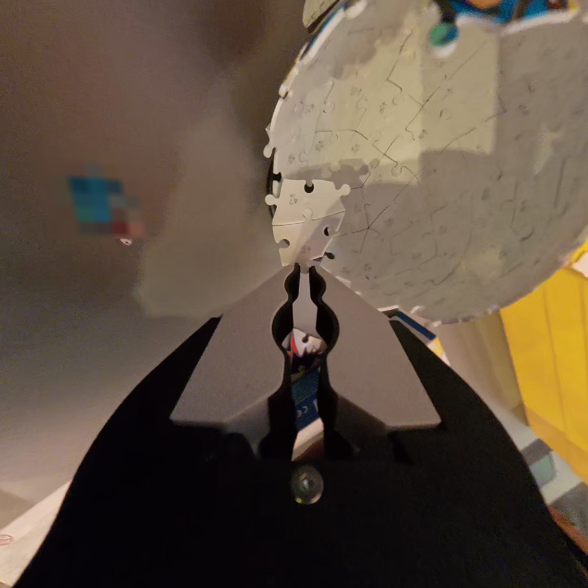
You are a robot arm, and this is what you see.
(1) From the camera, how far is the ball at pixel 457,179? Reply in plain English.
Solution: It's roughly 14.7 cm from the lens.
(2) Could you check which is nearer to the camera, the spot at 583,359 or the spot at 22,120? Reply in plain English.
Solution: The spot at 22,120 is the nearer one.
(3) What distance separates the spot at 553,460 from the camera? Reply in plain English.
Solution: It's roughly 37.1 cm from the lens.
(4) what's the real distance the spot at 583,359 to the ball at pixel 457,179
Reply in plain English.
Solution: Straight line: 15.5 cm.
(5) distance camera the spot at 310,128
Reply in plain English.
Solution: Around 14.6 cm.
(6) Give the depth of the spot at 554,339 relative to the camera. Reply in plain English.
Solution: 19.7 cm.
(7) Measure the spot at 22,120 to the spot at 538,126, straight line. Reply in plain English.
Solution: Just about 23.2 cm.
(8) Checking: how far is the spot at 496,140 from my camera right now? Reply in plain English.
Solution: Maybe 12.6 cm.
